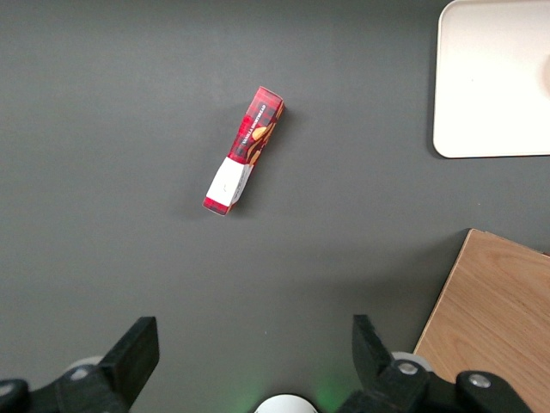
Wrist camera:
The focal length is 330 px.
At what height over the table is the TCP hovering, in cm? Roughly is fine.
About 48 centimetres.

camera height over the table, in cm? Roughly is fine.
About 63 centimetres.

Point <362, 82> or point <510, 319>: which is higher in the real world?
Point <510, 319>.

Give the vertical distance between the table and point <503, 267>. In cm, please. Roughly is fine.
About 12 centimetres.

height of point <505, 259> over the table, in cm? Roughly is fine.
About 11 centimetres.

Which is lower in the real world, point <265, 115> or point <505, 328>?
Point <265, 115>.

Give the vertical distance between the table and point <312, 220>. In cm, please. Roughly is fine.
About 0 centimetres.

